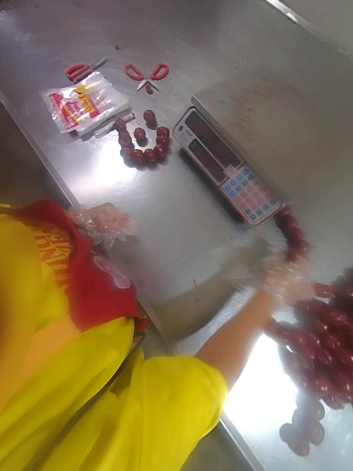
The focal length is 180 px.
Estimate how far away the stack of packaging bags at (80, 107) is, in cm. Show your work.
Opposite edges: (57, 127), (125, 96)
Actual span across the line of sight ≈ 23.3 cm
Apparent span = √((125 - 57)² + (127 - 96)²) = 75 px
Depth = focal length · actual span / apparent span = 180 · 23.3 / 75 = 55.9 cm
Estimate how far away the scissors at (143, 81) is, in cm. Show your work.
Opposite edges: (124, 72), (169, 72)
Actual span across the line of sight ≈ 15.1 cm
Apparent span = 169 - 124 = 45 px
Depth = focal length · actual span / apparent span = 180 · 15.1 / 45 = 60.4 cm
